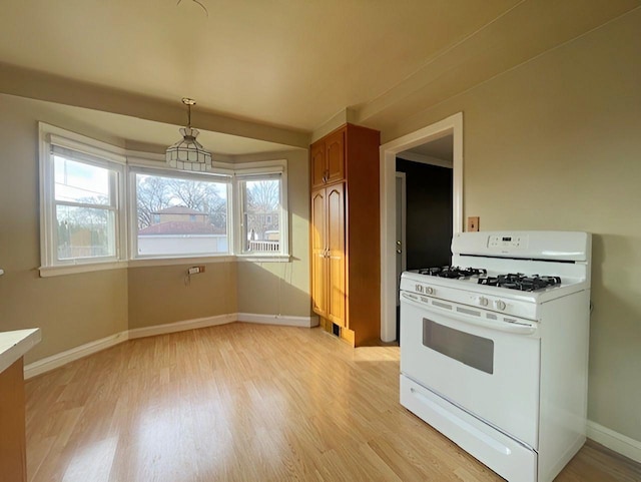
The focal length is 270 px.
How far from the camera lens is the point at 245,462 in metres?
1.43

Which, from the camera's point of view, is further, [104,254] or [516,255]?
[104,254]

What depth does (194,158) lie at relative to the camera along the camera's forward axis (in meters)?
2.49

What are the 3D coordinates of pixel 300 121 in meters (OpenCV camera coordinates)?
(-0.23, -1.39, 3.13)

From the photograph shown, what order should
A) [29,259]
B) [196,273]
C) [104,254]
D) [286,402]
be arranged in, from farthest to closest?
[196,273] > [104,254] > [29,259] > [286,402]

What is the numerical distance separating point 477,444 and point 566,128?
1.90 m

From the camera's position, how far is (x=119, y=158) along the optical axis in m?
3.08

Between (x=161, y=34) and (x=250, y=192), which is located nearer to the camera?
(x=161, y=34)

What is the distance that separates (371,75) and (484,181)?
1.24m

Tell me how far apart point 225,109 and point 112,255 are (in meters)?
2.08

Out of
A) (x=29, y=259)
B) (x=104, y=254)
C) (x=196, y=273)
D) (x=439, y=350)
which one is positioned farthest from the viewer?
(x=196, y=273)

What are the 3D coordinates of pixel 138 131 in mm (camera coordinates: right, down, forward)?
(-1956, -1175, 2896)

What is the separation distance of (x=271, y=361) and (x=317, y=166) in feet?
7.45

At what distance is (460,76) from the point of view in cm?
197

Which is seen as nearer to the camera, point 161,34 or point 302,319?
point 161,34

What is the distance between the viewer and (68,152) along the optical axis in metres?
2.63

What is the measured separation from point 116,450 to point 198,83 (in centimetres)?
266

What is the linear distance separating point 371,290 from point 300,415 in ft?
5.01

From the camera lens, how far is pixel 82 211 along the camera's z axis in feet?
9.17

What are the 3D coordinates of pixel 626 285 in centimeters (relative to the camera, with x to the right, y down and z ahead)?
(167, 24, 147)

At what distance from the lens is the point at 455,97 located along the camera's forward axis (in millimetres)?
2236

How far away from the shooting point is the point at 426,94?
87.7 inches

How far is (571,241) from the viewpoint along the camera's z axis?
5.03ft
